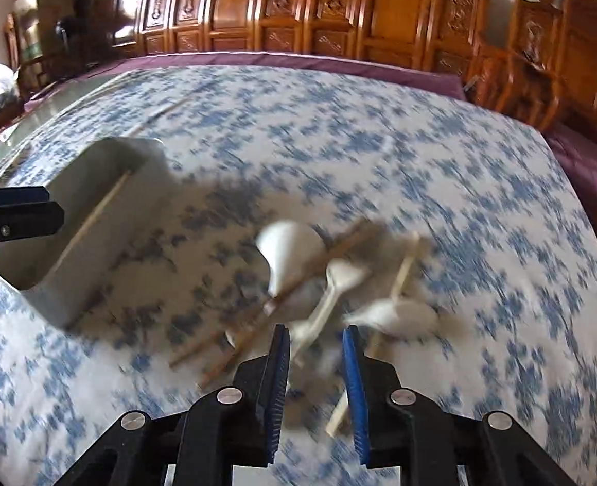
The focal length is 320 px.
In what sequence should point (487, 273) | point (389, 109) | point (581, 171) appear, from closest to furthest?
point (487, 273) < point (389, 109) < point (581, 171)

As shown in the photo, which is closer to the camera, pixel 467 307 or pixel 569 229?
pixel 467 307

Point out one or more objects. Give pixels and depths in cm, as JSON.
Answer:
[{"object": "grey rectangular tray", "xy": [75, 290], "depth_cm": 21.1}, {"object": "white ceramic spoon", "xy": [290, 251], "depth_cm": 24.2}]

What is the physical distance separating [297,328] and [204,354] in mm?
69

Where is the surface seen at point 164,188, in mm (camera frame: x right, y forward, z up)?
(-141, 312, 58)

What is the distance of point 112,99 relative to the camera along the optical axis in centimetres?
57.2

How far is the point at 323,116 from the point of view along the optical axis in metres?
0.453

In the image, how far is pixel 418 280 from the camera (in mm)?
251

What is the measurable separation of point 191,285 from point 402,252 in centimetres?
18.3

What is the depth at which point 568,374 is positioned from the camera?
7.02 inches

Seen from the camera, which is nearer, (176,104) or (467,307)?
(467,307)

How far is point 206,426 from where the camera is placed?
63mm

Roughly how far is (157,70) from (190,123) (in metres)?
0.413

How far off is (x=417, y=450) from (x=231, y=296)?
19.9 cm

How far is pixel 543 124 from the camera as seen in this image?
1.852 ft

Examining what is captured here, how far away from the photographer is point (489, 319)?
0.222 meters

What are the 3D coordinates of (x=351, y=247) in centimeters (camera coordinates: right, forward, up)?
(4.5, 27.1, -0.3)

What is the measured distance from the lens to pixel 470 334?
0.215 meters
